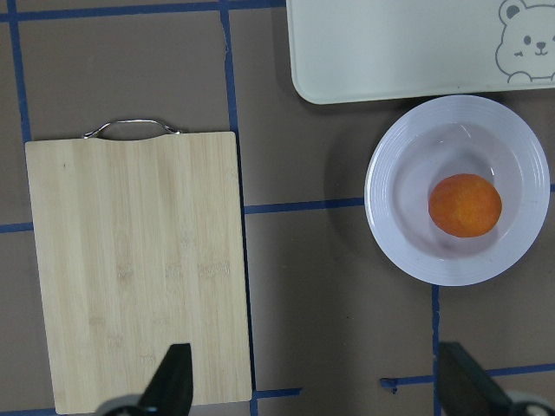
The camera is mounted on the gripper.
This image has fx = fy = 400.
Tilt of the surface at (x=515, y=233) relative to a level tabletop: 18°
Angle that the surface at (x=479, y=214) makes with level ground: 5°
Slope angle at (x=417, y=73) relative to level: 1°
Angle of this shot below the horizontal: 84°
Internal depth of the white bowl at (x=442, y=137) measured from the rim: 0.029 m
